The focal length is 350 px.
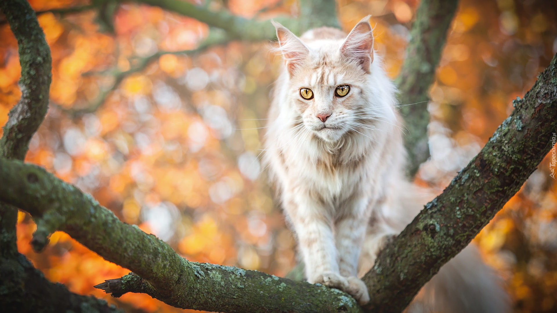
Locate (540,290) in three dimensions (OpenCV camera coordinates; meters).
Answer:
(3.22, 1.64, 4.31)

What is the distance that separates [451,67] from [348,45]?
3481 millimetres

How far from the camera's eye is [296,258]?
3.72 metres

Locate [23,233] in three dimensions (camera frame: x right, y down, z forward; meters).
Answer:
(-3.03, 0.92, 4.17)

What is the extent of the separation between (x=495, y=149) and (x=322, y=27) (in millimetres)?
2047

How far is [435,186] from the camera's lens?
15.6ft

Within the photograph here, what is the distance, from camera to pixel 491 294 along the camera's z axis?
2561mm

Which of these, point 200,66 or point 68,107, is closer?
point 68,107

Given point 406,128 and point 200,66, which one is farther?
point 200,66

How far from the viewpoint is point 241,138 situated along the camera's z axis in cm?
600

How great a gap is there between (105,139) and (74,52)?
1335mm

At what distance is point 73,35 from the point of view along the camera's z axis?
523cm

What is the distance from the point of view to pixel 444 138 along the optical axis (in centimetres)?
503

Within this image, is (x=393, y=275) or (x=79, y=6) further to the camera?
(x=79, y=6)

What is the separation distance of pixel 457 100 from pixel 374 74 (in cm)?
334

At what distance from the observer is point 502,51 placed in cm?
466

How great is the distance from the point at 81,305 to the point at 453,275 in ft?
8.41

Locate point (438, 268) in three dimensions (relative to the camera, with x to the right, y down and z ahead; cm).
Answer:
(82, 58, 180)

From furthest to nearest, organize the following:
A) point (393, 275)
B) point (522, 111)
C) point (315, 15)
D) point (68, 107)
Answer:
point (68, 107), point (315, 15), point (393, 275), point (522, 111)

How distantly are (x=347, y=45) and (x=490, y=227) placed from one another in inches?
144

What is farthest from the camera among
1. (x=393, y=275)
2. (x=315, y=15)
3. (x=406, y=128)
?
(x=315, y=15)

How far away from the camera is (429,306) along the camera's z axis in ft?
9.11

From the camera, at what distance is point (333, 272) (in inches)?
80.0
